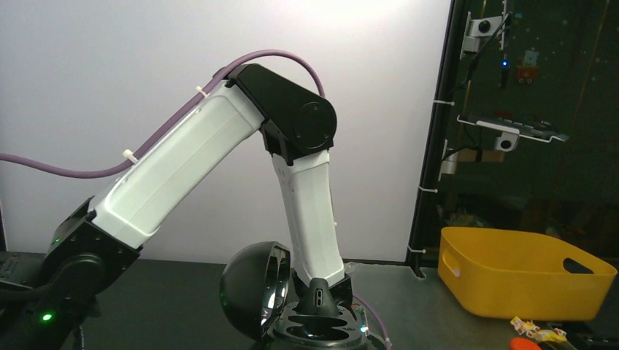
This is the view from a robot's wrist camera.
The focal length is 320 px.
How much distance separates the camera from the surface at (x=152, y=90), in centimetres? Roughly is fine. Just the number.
67
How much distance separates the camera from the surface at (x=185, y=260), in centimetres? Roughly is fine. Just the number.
77
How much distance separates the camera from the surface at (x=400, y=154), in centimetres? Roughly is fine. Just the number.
75
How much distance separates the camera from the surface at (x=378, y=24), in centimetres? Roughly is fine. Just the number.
67
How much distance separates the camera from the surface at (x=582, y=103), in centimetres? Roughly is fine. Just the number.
95
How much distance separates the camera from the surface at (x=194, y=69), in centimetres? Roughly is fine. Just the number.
67
